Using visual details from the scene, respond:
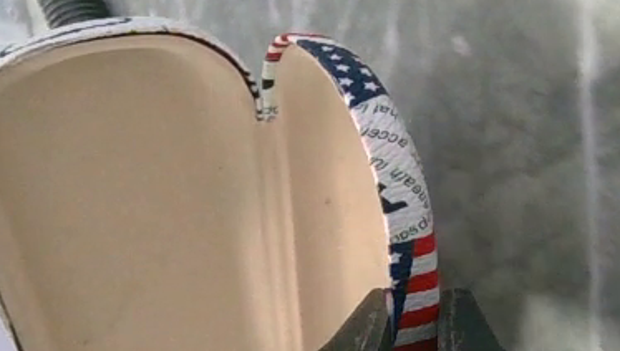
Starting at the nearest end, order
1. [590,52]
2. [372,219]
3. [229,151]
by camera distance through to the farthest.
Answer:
[590,52]
[372,219]
[229,151]

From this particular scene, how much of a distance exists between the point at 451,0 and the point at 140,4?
19.2 cm

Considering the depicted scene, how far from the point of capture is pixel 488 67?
0.482 ft

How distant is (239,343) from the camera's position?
0.18m

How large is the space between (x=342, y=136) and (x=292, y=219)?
0.03m

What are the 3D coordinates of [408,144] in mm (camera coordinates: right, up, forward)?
(18, 6, 130)

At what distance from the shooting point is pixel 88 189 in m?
0.16

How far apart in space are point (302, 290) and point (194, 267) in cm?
2.6

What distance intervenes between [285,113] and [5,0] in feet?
1.21

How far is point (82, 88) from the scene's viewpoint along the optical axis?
0.15 m

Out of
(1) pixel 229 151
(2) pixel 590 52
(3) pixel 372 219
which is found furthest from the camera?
(1) pixel 229 151

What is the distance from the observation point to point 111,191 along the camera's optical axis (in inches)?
6.36

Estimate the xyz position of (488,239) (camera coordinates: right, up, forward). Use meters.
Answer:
(0.040, -0.014, 0.158)

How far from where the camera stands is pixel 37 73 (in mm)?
147

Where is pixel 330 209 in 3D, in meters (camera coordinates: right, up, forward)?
(0.005, -0.008, 0.161)

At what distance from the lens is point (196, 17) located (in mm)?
270

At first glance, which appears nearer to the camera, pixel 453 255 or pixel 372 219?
pixel 372 219

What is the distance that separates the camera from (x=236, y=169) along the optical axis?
17.2 cm

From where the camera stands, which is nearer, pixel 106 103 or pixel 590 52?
pixel 590 52

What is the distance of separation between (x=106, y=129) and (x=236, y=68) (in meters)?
0.03

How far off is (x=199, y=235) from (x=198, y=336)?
0.03m

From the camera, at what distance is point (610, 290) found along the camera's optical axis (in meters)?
0.13

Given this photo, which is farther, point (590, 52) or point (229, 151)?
point (229, 151)
